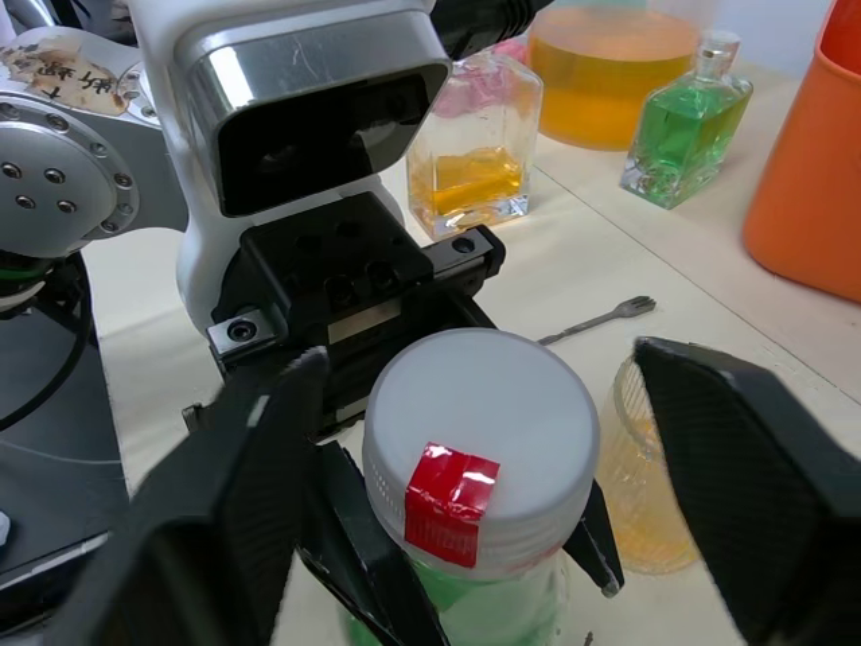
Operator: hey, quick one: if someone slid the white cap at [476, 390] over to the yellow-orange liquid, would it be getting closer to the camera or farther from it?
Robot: farther
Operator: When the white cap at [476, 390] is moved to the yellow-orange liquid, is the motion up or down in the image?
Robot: up
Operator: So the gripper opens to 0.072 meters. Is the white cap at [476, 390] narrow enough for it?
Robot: yes
